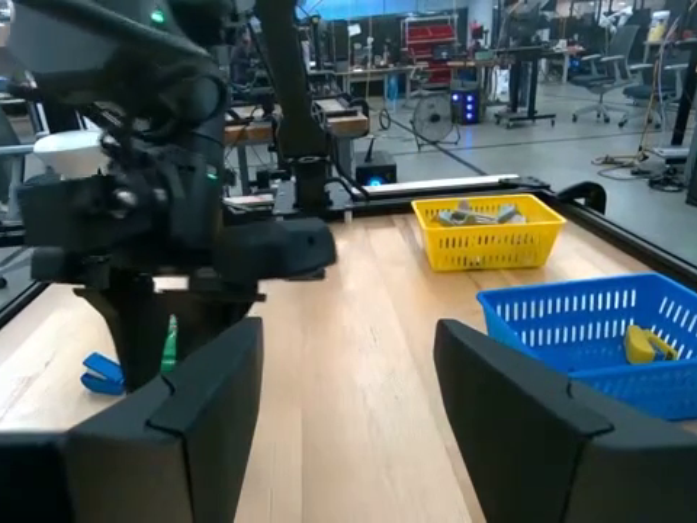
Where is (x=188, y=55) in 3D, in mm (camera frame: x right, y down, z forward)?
(-75, -96, 214)

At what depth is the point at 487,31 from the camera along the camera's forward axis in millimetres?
3872

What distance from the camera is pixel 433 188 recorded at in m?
0.828

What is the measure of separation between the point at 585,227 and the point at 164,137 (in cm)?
62.6

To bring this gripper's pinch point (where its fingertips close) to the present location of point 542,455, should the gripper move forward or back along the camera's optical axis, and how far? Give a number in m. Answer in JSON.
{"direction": "back", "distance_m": 0.042}

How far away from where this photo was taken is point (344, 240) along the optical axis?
68.3 cm

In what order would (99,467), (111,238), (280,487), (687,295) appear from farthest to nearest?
(687,295) → (280,487) → (111,238) → (99,467)

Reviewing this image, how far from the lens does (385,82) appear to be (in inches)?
150.48

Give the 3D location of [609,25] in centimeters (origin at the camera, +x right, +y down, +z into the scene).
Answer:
(211.2, -192.1, 397.7)

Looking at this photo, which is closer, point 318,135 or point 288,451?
point 288,451

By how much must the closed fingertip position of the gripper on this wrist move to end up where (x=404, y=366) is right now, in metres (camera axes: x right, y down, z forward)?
(0.045, 0.072, 0.301)

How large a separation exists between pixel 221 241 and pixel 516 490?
19.4 centimetres

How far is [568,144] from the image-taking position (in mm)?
3869

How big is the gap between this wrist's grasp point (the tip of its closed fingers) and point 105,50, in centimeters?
17.4

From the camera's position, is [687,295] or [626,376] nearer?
[626,376]

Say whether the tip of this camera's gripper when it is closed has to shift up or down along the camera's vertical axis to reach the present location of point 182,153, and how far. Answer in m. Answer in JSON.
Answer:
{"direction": "up", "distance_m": 0.074}

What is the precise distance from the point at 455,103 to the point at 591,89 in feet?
4.146

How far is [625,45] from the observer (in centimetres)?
396.3

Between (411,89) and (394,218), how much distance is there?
3.515 meters

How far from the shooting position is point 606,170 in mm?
3438

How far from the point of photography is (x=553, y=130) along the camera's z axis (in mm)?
4256

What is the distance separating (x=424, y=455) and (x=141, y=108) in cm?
27.4

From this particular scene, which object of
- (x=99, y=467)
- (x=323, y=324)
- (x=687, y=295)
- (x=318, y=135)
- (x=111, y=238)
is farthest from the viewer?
(x=318, y=135)

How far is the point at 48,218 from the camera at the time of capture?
0.214 meters

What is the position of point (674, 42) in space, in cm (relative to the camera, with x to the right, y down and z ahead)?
(211.0, -142.1, 320.9)
